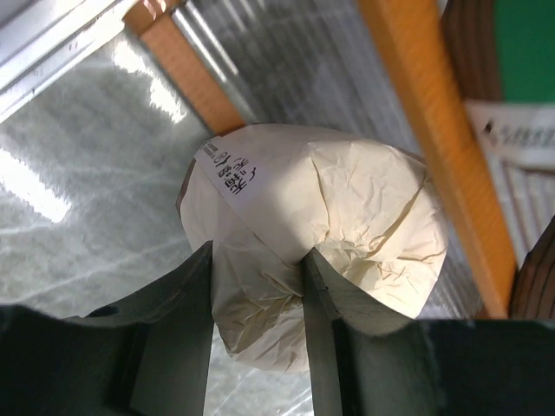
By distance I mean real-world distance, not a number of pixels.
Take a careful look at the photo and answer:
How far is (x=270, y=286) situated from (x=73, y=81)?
0.17m

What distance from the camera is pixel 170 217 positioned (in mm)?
248

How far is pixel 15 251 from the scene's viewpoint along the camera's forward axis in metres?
0.22

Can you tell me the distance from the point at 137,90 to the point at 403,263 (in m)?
0.19

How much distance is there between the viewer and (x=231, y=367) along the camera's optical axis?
1.026 ft

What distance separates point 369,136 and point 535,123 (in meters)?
0.21

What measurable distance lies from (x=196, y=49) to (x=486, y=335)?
0.755 ft

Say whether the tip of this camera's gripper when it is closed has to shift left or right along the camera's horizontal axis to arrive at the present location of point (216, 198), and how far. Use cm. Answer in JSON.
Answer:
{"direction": "left", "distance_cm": 2.1}

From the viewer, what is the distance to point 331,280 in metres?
0.10

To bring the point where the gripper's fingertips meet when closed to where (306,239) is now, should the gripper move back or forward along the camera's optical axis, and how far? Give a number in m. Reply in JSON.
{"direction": "back", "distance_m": 0.024}

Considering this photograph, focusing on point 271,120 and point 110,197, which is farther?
point 271,120

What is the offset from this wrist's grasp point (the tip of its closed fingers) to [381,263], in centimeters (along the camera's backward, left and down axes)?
(-0.3, -5.3, 0.7)

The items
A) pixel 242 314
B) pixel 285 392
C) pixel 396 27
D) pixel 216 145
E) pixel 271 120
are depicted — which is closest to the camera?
pixel 396 27

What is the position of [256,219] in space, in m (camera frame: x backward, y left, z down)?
(-0.129, 0.008, 0.004)

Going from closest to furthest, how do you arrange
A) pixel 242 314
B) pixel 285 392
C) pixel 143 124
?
pixel 242 314, pixel 143 124, pixel 285 392

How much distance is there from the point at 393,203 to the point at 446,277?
29.9 centimetres

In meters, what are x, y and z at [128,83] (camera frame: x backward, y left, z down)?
(-0.212, 0.093, -0.080)

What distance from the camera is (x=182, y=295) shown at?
0.287 ft

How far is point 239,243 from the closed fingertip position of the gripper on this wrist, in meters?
0.02

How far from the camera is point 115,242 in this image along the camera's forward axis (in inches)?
9.40

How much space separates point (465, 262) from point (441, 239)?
28.1 centimetres

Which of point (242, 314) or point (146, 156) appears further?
point (146, 156)

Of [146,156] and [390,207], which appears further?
[146,156]

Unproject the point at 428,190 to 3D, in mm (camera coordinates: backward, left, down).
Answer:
(-154, -69, -9)

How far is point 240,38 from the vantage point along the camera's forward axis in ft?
0.75

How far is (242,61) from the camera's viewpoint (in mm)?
233

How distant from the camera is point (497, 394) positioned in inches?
1.14
